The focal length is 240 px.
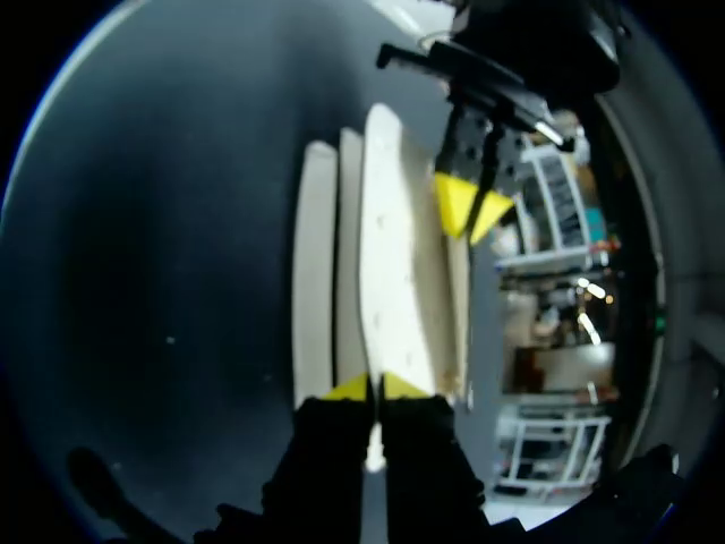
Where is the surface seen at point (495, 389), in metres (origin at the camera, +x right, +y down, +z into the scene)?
(0.268, 0.235, 0.443)

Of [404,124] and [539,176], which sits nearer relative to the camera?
[404,124]

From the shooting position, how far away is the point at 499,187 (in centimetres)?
12.8

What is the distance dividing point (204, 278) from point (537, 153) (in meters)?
3.11

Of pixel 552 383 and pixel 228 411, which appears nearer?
pixel 228 411

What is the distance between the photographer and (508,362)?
3.46m

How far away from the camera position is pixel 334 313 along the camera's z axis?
14.7cm

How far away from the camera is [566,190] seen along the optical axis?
185.4 centimetres

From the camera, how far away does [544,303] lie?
9.382ft

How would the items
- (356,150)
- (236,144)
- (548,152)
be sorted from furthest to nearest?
1. (548,152)
2. (356,150)
3. (236,144)

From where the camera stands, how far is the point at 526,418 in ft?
8.07

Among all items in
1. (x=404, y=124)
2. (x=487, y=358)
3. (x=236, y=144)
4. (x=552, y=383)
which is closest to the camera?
(x=236, y=144)

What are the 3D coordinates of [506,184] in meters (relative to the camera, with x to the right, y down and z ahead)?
(0.085, -0.062, 0.128)

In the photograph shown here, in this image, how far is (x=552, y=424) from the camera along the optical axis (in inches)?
85.87

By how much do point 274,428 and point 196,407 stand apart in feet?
0.15

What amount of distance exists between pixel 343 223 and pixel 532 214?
2.93 metres

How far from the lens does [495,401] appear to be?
44.4cm

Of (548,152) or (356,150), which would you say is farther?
(548,152)

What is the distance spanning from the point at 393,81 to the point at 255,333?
0.39 meters

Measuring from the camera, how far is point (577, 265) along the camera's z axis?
215.0 cm

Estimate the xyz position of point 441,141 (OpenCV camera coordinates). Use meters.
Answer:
(0.121, -0.250, 0.365)

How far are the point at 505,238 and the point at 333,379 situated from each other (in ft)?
8.72

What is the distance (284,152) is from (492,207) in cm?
13.8
